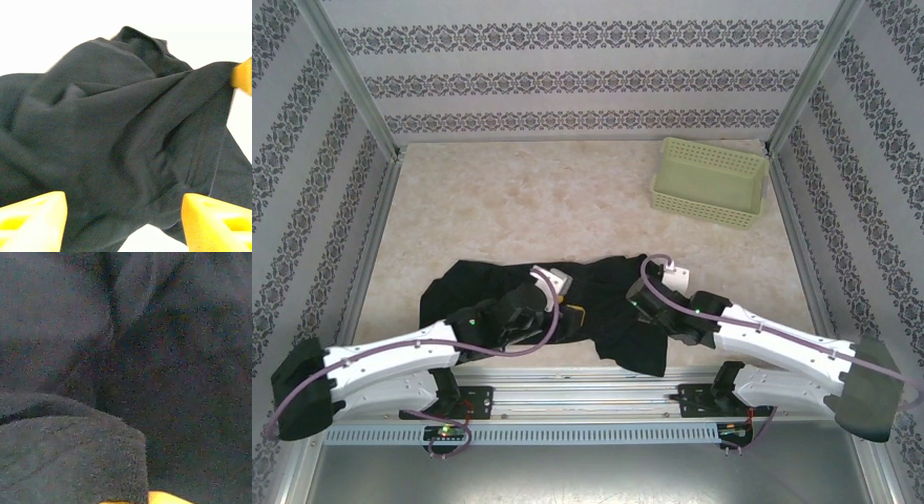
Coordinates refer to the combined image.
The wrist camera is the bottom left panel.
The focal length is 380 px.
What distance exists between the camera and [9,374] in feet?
0.543

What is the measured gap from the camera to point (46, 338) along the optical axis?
0.546 ft

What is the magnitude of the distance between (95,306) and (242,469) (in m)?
0.097

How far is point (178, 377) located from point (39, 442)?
0.085m

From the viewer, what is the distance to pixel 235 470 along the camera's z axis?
165 mm

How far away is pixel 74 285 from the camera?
0.170 meters

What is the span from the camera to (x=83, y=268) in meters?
0.172

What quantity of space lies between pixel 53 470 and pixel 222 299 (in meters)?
0.106

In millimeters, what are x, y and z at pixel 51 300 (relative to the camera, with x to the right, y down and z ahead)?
(-33, -34, 169)

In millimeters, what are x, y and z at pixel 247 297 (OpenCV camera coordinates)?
(54, -35, 164)

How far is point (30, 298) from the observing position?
0.555 feet

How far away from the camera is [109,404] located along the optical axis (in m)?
0.178

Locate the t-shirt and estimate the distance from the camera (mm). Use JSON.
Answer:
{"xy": [25, 346], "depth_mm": 167}

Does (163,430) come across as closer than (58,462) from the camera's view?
No

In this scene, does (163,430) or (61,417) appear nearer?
(61,417)

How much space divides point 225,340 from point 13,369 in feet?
0.310

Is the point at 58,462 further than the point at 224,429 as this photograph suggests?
No

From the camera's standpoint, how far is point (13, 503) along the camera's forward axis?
114 millimetres
